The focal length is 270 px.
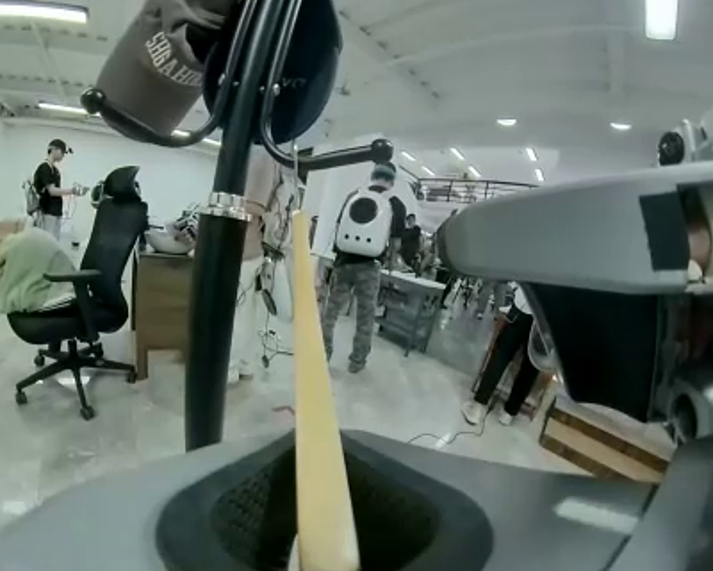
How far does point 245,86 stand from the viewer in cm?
21.2

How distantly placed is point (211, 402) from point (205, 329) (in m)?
0.097

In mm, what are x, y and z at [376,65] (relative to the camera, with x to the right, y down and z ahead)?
(265, -2161, 2276)

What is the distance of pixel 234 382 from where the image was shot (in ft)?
4.847

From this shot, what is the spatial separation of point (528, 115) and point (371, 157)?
3663 millimetres

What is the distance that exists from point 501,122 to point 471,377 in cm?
306.0

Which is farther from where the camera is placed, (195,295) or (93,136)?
(93,136)

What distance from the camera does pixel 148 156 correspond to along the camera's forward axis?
12.167 ft

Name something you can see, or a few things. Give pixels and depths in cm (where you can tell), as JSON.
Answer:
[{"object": "hanger", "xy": [311, 420]}, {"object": "coat stand pole", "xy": [220, 275], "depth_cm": 24.0}, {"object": "cap", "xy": [182, 34]}]

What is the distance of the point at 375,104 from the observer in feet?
10.204

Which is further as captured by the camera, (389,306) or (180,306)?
(389,306)

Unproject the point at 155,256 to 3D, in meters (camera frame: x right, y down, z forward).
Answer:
(-1.017, -0.165, 1.148)

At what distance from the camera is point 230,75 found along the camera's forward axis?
20.5cm

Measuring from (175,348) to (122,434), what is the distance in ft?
1.976

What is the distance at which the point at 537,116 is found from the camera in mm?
2613

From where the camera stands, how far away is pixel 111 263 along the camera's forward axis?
3.352 ft

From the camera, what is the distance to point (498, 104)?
2678 millimetres

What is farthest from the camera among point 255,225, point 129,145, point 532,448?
point 129,145
